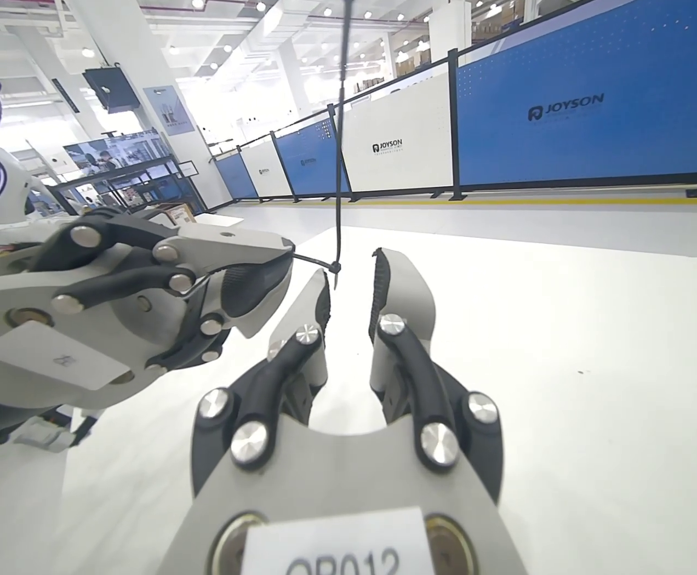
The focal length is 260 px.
- the point at (101, 123) range from camera: 4.16 m
- the point at (327, 134) → the point at (101, 123) length: 4.38 m
- distance from camera to the point at (594, 28): 1.24 m
